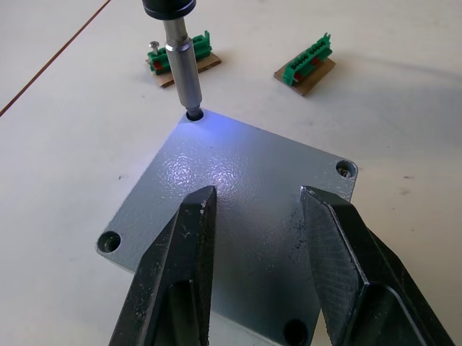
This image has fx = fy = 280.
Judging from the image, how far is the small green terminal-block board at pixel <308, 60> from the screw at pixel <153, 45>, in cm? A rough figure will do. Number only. 11
